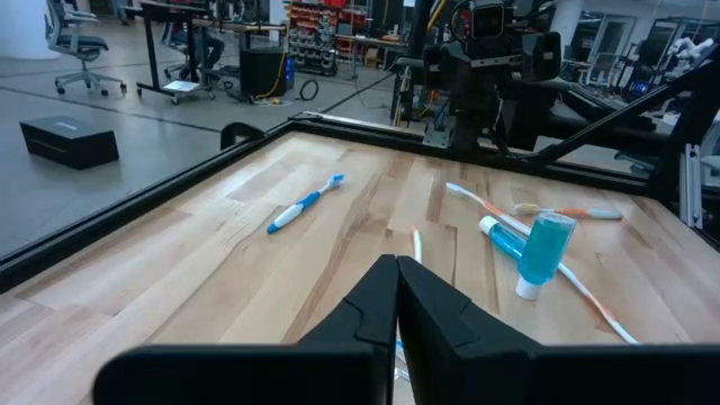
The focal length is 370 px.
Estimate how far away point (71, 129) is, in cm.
191.9
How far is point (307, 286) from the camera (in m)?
0.284
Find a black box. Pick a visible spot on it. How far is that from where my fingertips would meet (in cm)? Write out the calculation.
Where the fingertips would meet: pixel (397, 269), depth ≈ 11.0 cm
Black box: pixel (63, 140), depth ≈ 185.0 cm
Ahead = object depth − fingertip depth = 185.0 − 11.0 = 174.0 cm
Right of the fingertips ≈ -154.9 cm
Down from the fingertips ≈ -35.6 cm
Straight-line distance = √(ahead² + right² + down²) = √(174.0² + (-154.9)² + (-35.6)²) = 235.7 cm
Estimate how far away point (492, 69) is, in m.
0.491
